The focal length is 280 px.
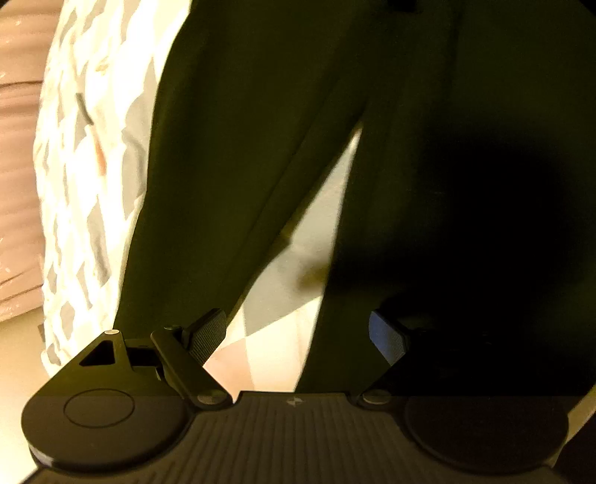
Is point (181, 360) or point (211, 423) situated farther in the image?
point (181, 360)

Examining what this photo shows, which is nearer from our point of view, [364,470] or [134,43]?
[364,470]

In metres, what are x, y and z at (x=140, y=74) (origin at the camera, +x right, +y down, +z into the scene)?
(-0.201, -0.232, 0.259)

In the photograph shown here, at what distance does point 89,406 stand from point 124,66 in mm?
433

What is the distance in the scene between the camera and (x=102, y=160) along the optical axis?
0.35m

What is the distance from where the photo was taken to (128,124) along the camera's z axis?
297 mm

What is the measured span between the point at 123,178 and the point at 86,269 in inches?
12.85

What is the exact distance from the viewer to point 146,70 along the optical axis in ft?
0.82

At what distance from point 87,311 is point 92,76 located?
565 millimetres

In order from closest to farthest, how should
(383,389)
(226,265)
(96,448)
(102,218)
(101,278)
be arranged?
(96,448) < (383,389) < (226,265) < (102,218) < (101,278)

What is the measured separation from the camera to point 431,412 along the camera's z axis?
0.160 feet

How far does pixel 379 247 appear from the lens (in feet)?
0.46

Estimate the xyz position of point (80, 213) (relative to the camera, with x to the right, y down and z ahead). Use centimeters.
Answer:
(-43.9, -8.5, 43.4)

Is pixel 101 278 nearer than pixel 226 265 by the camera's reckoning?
No

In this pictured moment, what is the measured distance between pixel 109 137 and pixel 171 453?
447mm

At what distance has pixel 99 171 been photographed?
356 millimetres

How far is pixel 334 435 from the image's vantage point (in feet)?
0.15

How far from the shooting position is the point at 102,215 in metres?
0.37

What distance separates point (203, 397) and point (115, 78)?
45.7 centimetres

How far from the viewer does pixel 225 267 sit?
19.3cm

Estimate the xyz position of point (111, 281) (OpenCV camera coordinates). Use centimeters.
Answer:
(-33.8, 4.7, 42.6)

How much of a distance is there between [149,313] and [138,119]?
248 mm

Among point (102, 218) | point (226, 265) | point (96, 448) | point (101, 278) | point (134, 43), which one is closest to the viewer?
point (96, 448)
